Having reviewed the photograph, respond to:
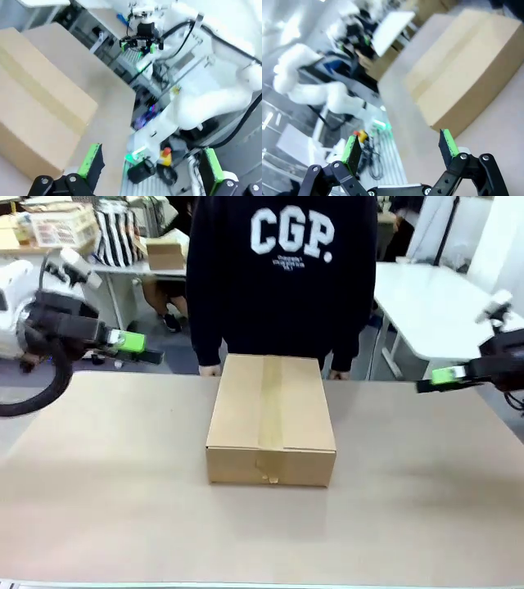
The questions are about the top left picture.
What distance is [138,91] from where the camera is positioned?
6.366ft

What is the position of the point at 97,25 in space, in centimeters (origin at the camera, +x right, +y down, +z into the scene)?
(-56.6, -123.4, 292.1)

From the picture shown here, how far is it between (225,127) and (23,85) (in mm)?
3029

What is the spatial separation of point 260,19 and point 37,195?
3.292m

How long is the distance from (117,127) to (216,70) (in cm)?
293.1

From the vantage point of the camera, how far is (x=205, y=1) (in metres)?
2.551

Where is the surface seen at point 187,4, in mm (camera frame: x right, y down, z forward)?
(889, -1519, 2628)

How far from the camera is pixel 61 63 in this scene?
68.9cm

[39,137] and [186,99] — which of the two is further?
[186,99]

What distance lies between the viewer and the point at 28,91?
35.0 cm

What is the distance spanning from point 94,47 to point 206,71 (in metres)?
1.150

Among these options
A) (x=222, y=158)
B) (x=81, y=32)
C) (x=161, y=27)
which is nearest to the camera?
(x=161, y=27)

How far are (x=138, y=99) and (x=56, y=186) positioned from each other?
1.933 meters

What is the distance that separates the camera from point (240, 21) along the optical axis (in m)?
2.598

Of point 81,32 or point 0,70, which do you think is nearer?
point 0,70

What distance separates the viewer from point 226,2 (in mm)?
2482

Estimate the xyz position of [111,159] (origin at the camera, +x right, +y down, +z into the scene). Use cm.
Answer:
(-6.1, 19.2, 55.6)

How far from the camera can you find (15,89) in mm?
325

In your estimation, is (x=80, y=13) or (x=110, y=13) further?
(x=80, y=13)

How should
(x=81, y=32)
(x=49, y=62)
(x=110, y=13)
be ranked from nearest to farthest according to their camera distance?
1. (x=49, y=62)
2. (x=110, y=13)
3. (x=81, y=32)

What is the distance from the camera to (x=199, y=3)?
8.486ft

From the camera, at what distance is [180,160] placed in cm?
104.8

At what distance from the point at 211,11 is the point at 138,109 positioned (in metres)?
2.087
